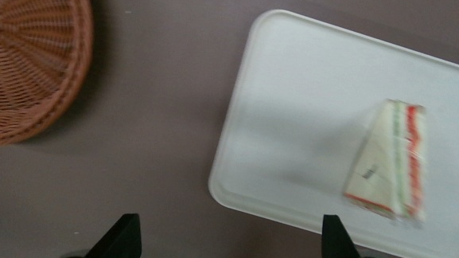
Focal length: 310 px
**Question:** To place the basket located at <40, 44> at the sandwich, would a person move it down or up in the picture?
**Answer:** down

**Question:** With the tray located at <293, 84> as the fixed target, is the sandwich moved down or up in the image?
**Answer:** up

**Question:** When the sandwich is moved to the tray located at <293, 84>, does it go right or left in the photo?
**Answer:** left

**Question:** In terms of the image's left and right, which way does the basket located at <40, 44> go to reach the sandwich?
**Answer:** right

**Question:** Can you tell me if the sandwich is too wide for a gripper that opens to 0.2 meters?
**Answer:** no

